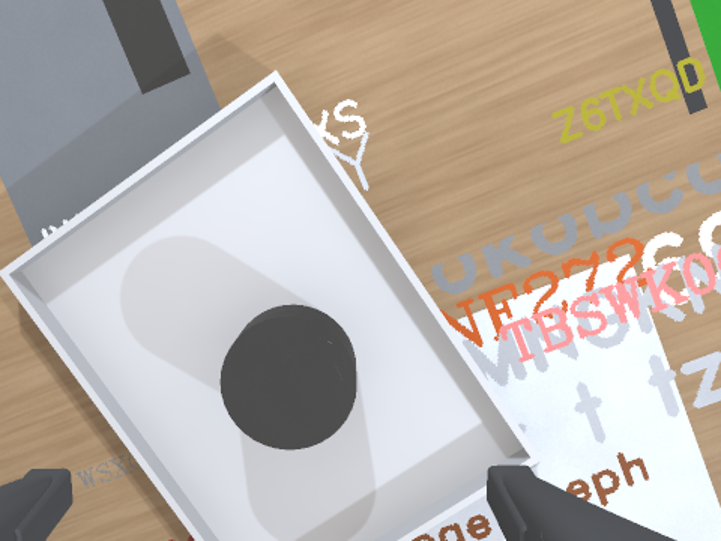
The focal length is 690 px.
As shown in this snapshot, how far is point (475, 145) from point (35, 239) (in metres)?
0.145

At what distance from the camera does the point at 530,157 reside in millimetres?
220

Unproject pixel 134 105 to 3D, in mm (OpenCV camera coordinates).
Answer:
(-72, -52, 215)

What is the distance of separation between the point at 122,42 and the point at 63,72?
2.1 centimetres

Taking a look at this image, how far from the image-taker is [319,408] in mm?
204

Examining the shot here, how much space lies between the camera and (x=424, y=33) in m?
0.214

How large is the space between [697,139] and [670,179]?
14 millimetres

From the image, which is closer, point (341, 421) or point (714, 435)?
point (341, 421)

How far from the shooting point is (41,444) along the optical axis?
0.229 m

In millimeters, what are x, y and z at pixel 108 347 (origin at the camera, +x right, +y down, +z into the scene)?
(-82, 25, 222)

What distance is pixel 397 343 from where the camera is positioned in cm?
22.3

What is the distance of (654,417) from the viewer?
23.1 centimetres

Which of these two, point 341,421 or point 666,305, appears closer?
point 341,421

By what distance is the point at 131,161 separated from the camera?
0.217m

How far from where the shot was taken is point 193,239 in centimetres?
21.8

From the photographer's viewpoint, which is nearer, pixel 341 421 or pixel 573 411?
pixel 341 421

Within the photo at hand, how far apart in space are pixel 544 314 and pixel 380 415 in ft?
0.202
